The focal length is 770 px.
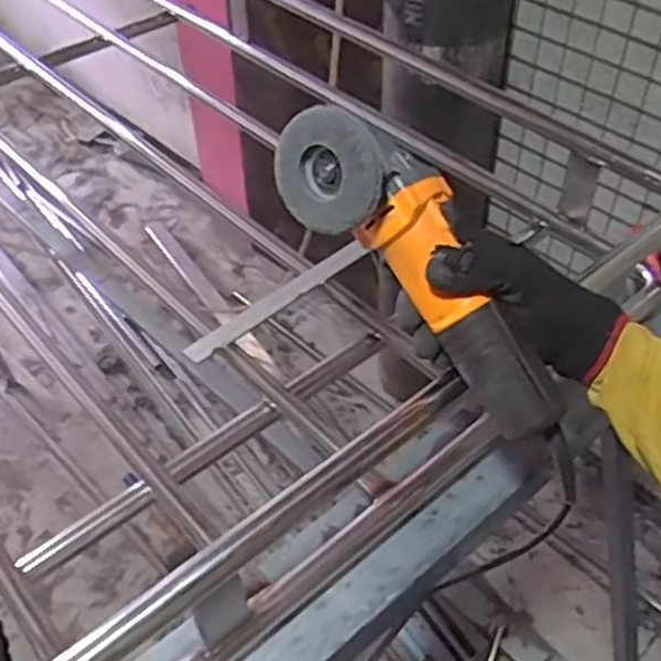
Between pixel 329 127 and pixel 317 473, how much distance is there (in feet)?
0.79

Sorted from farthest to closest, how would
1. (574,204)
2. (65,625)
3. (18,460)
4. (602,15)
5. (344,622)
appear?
(18,460) > (65,625) > (602,15) > (574,204) > (344,622)

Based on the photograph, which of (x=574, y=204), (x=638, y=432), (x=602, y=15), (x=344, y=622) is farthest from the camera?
(x=602, y=15)

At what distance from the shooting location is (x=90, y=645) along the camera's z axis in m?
0.47

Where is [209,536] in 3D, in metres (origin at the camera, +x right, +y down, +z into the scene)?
(-0.103, 0.175, 0.658)

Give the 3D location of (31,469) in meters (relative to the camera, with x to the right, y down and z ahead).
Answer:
(-0.748, 0.348, 1.957)

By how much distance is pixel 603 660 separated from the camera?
1506 mm

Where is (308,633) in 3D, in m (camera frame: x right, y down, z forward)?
(-0.017, 0.244, 0.620)

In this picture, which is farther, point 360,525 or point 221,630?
point 360,525

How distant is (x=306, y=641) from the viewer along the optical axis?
0.61 m

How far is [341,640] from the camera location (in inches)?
24.24

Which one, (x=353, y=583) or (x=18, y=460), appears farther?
(x=18, y=460)

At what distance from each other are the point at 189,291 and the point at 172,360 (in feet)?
0.97

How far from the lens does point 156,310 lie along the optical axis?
241.6cm

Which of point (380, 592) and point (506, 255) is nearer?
point (506, 255)

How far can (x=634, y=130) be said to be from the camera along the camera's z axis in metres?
1.32

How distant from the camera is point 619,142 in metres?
1.36

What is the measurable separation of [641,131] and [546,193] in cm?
31.4

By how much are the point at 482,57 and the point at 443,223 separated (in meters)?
0.86

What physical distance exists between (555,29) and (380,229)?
0.94 metres

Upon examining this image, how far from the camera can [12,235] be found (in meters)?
2.69

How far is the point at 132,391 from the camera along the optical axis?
83.64 inches

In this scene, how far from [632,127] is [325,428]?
2.998 ft
